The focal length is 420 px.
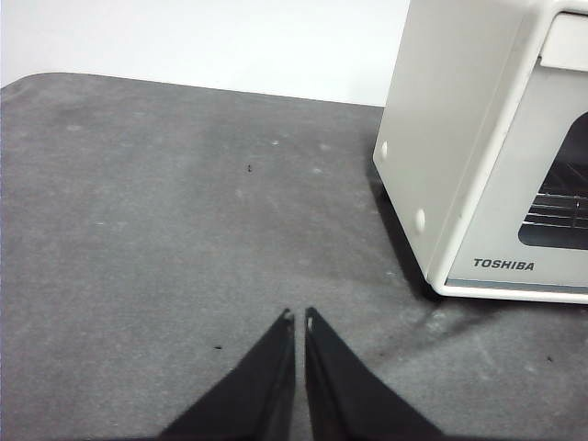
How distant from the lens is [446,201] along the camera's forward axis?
266 mm

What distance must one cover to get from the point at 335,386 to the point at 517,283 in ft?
0.832

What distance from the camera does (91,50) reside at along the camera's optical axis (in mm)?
642

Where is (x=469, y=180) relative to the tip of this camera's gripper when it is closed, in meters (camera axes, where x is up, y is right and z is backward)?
(0.053, 0.096, -0.117)

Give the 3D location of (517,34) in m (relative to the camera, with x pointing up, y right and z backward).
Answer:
(0.090, 0.104, -0.201)

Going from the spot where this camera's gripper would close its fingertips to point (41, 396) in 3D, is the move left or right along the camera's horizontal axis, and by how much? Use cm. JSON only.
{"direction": "left", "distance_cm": 13.4}

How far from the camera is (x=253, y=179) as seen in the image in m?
0.440

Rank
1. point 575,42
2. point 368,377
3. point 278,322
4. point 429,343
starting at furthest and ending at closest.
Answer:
point 429,343
point 575,42
point 278,322
point 368,377

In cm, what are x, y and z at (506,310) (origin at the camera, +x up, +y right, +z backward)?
(-6.7, 15.3, -31.3)

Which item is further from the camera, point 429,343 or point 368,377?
point 429,343

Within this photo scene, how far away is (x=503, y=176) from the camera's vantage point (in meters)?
0.235

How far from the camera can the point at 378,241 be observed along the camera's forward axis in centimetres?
37.2

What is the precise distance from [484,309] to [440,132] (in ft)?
0.445

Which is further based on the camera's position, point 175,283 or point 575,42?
point 175,283

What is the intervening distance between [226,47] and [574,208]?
54.8 centimetres

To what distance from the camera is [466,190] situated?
24.4 cm

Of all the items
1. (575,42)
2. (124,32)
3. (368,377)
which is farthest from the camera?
(124,32)

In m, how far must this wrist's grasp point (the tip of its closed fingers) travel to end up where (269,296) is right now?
0.176

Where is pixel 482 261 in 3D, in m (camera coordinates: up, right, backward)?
(-0.026, 0.119, -0.274)

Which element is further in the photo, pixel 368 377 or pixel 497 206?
pixel 497 206

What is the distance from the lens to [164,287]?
0.291m

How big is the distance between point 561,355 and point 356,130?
398 millimetres

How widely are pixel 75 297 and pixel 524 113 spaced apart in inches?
11.31

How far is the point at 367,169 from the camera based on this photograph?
1.625ft

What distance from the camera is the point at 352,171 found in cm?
48.6

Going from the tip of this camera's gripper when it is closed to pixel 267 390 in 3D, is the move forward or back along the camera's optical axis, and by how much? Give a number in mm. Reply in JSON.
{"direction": "back", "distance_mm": 46}

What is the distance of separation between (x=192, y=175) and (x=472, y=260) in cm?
28.6
